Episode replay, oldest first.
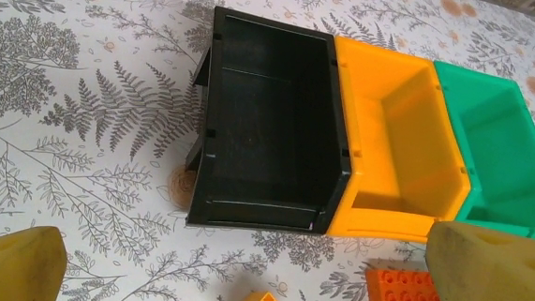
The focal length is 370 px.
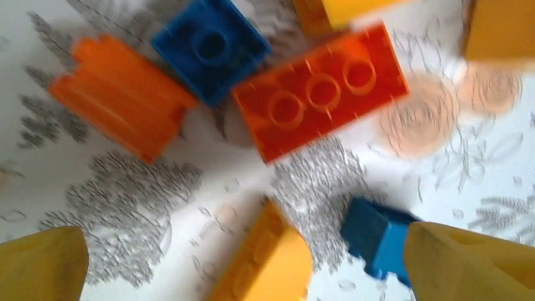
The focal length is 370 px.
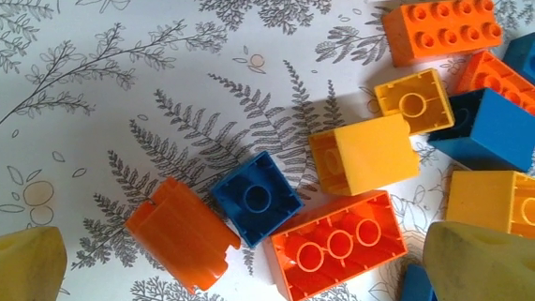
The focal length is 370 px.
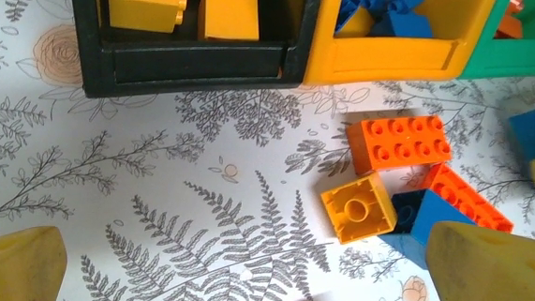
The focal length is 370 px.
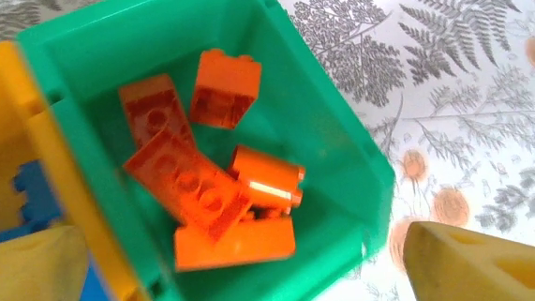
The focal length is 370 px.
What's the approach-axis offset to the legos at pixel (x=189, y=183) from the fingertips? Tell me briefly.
Still 3.4 in.

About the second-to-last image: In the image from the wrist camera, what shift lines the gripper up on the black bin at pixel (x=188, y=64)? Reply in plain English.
Needs 1.1 in left and 0.3 in up to point at the black bin at pixel (x=188, y=64).

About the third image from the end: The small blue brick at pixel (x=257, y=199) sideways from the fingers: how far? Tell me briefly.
Should be 0.3 in right.

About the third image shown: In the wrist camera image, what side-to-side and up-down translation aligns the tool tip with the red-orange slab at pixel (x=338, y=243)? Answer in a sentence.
Go 1.8 in right and 2.5 in down.

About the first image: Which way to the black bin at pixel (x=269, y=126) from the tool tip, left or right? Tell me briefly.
Hmm, right.

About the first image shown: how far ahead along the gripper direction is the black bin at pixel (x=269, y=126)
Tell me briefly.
10.2 in more.

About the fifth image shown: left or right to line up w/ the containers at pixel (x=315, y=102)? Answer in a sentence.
I'd say right.

